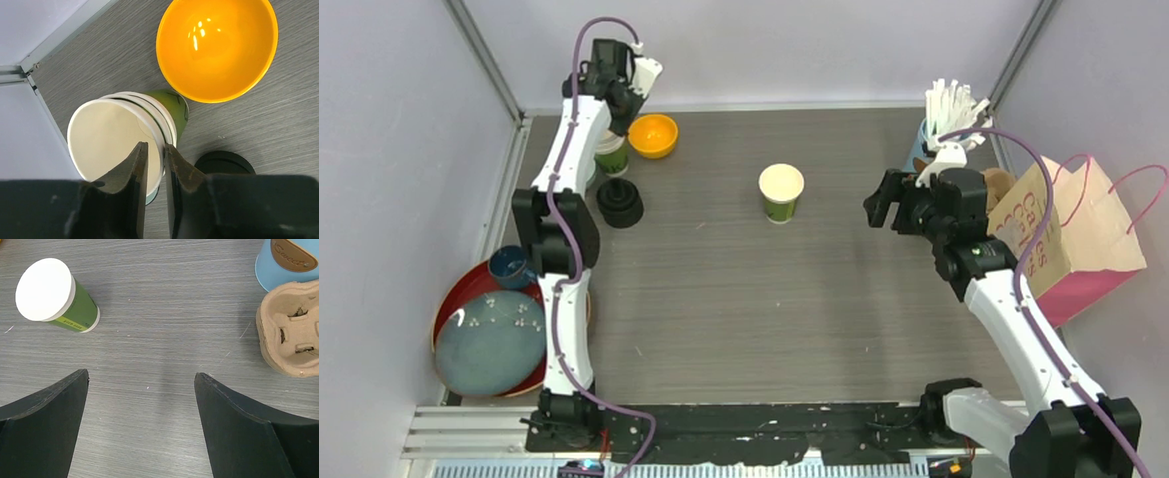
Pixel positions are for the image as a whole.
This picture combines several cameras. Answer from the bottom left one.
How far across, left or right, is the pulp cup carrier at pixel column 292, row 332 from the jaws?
Lining my fingers up with the pulp cup carrier at pixel column 292, row 332 takes a sideways move of 188mm right.

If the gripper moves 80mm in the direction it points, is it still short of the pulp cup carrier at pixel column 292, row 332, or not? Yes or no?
Yes.

